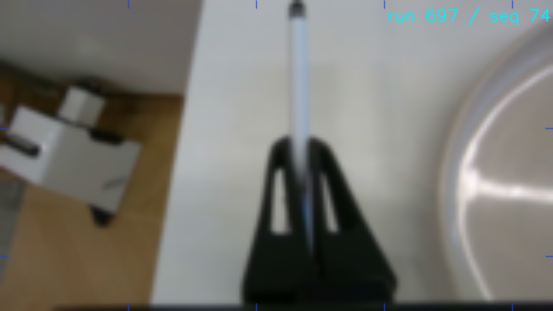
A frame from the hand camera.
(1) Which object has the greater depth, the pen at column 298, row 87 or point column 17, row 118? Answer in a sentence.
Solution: It's point column 17, row 118.
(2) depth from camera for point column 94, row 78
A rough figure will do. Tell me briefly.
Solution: Approximately 99cm.
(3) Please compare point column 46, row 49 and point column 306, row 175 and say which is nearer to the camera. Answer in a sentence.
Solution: Point column 306, row 175 is nearer.
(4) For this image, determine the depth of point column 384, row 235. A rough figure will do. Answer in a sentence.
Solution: I'd say 16cm.
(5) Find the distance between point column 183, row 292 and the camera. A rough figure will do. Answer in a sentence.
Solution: I'd estimate 19cm.
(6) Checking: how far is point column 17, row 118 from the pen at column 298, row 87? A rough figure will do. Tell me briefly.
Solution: 114cm
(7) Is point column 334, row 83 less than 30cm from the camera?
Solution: yep
